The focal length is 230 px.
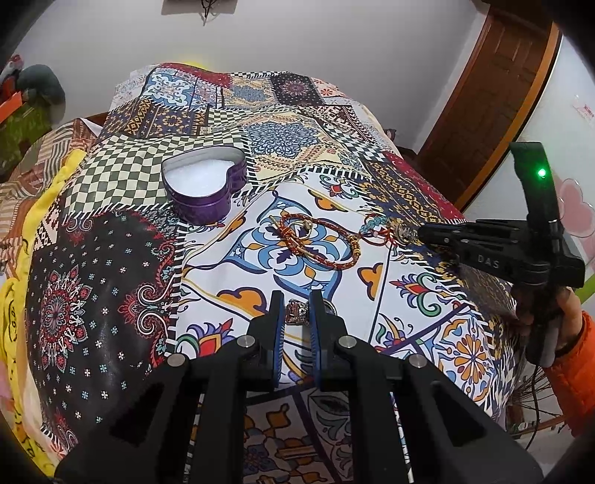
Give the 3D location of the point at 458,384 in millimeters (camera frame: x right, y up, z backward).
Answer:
(90, -81, -85)

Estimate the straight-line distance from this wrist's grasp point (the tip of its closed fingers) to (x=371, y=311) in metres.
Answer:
0.05

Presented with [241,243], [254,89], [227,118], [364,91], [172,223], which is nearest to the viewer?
[241,243]

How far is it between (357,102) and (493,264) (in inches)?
28.29

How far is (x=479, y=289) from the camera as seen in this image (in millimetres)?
165

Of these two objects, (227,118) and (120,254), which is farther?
(227,118)

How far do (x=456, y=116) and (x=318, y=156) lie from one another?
1962 mm

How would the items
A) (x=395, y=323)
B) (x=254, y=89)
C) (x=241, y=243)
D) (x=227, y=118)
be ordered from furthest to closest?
1. (x=254, y=89)
2. (x=227, y=118)
3. (x=241, y=243)
4. (x=395, y=323)

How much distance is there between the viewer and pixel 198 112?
40.8cm

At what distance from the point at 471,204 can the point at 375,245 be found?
1234 millimetres

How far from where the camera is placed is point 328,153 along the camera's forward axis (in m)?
0.29

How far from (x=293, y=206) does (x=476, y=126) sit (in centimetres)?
192.7

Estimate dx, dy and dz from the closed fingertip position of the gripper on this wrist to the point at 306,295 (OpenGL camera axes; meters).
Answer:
(0.005, 0.000, -0.009)

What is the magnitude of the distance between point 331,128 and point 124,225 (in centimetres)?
42.5

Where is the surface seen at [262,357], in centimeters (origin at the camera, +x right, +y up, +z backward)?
(-1.3, -4.2, -7.4)

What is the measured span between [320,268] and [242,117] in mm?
412

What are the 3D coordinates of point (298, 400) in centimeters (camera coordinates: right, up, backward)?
(0.0, -7.3, -8.6)

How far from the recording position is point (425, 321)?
4.76 inches

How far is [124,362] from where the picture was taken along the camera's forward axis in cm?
10.7

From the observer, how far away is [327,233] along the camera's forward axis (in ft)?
0.62

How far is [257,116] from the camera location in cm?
39.2

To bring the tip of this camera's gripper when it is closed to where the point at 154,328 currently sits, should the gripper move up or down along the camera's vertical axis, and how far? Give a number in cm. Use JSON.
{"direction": "down", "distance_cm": 2.7}

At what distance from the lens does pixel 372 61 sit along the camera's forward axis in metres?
1.18

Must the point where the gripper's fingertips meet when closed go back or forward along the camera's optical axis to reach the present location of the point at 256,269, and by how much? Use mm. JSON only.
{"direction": "forward", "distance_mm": 19}

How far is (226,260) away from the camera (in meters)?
0.16

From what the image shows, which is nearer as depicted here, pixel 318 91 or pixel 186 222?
pixel 186 222

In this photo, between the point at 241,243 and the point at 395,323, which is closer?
the point at 395,323
